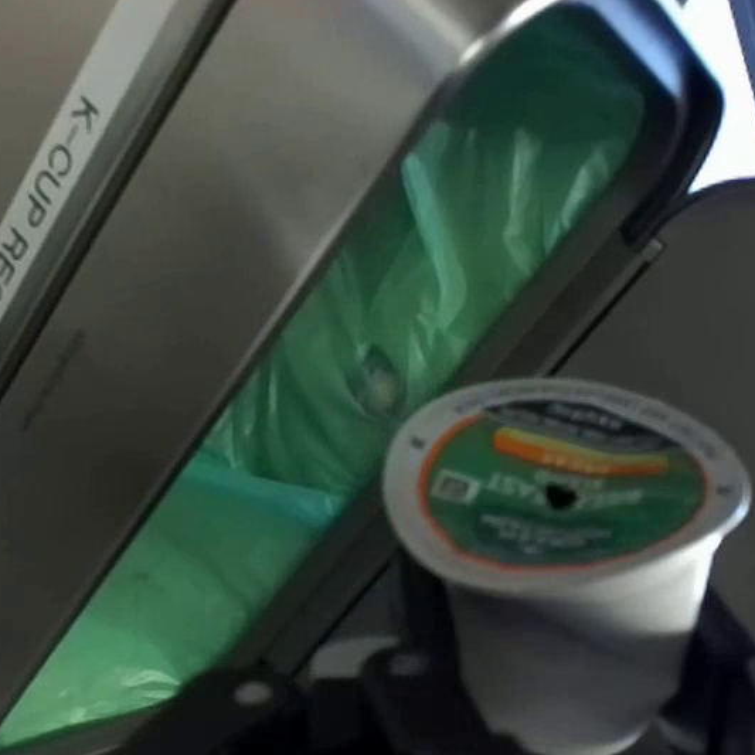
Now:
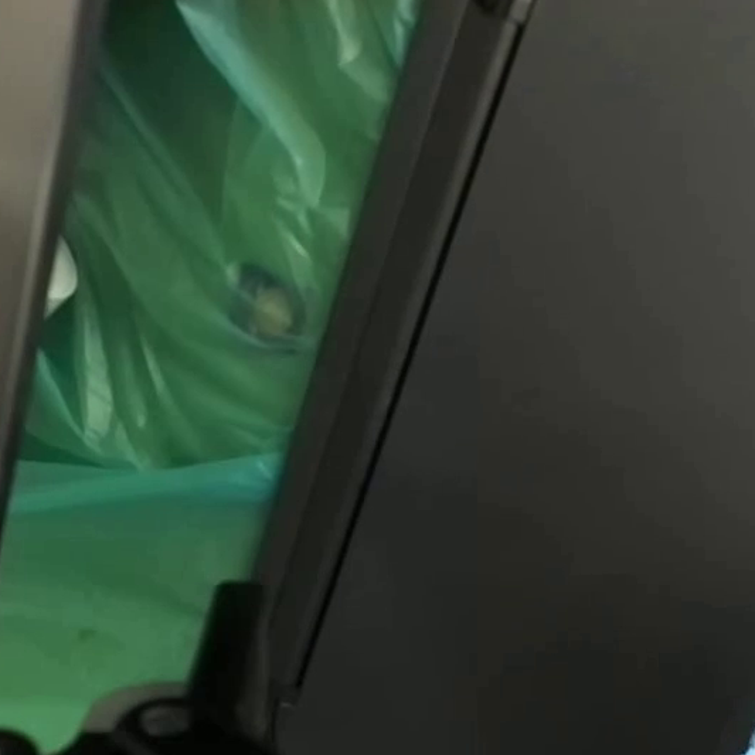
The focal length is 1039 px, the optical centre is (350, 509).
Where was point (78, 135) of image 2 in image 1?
[301, 297]
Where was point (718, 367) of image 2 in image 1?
hidden
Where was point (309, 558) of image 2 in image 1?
[336, 586]
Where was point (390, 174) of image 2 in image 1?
[508, 329]
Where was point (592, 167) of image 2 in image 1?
[661, 385]
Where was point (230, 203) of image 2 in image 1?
[380, 299]
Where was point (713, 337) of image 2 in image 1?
hidden
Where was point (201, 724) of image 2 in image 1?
on the gripper
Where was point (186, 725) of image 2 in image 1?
on the gripper
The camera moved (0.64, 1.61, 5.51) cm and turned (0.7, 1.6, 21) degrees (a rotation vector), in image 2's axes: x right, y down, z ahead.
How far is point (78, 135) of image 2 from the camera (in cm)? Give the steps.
Same point in image 1: (301, 297)
Lens distortion: small
Without the rotation = (301, 297) rotated by (-0.7, -1.6, -21) degrees = (202, 346)
Parallax in y = 346 − 135 = 211 px
Pixels from centre = 346 − 509 = -163 px
Depth = (focal length × move down − pixels from centre × move ahead) / parallax = (1039 × 1.61 − (-163) × 5.51) / 211 = (1672.79 − (-898.13)) / 211 = 2570.92 / 211 = 12.2 cm
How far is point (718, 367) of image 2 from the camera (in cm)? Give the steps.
Same point in image 1: hidden, so can't triangulate
Depth ≈ 22.0 cm
